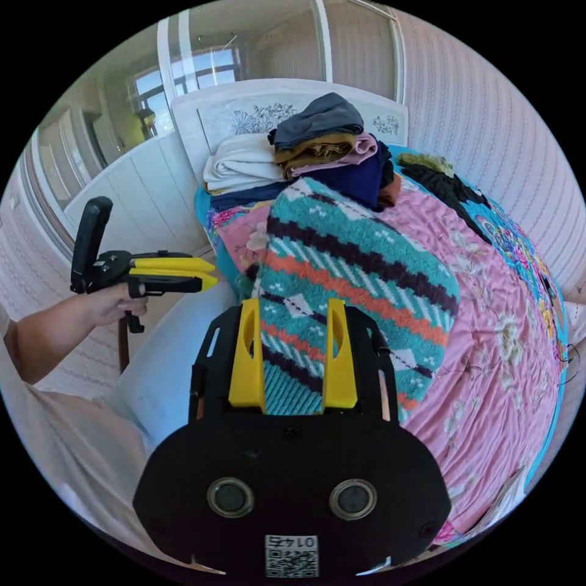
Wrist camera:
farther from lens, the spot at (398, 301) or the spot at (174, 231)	The spot at (174, 231).
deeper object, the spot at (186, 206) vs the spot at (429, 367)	The spot at (186, 206).
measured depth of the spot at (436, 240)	13.0 inches.
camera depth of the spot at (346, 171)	12.7 inches.
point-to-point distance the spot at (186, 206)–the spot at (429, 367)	43.6 inches.
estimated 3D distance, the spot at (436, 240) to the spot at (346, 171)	11.1 inches.
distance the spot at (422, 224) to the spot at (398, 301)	14.6 inches.
